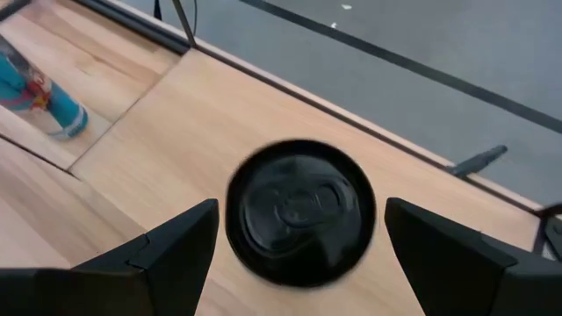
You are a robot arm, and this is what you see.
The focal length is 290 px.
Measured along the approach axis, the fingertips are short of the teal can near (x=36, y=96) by 0.208 metres.
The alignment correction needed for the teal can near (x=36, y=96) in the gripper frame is 0.269 metres to the left and 0.013 metres up.
